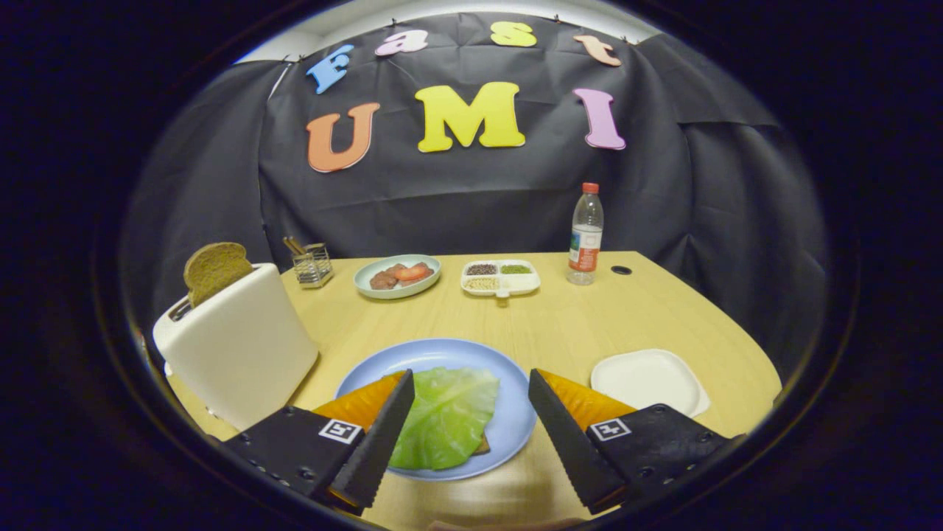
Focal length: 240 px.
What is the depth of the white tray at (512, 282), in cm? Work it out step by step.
Physical size ≈ 16.6 cm
Edge pixels: (461, 278), (539, 278)
Size in the image = 539 - 461 = 78 px
Depth = focal length × physical size / size in the image = 240 × 16.6 / 78 = 51.1 cm
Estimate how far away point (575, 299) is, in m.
0.422
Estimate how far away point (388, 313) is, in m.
0.396
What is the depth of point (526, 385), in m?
0.207
